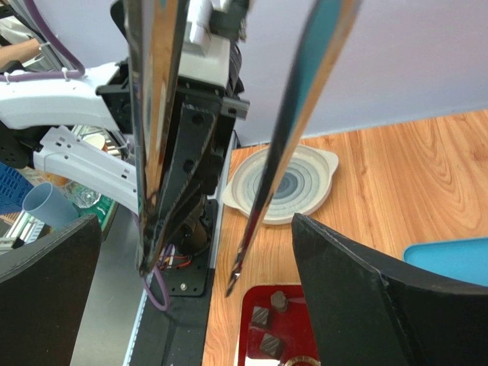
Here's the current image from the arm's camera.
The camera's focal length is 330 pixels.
**Question:** Please estimate how far the red tray at (x=290, y=322) lies ahead of the gripper tips along its pointing axis.
1. 20 centimeters
2. 11 centimeters
3. 6 centimeters
**Answer:** 3

**Question:** What lateral offset do the fingertips have to make up to be aligned with the red tray at (x=290, y=322)?
1. right by 13 centimeters
2. left by 13 centimeters
**Answer:** 1

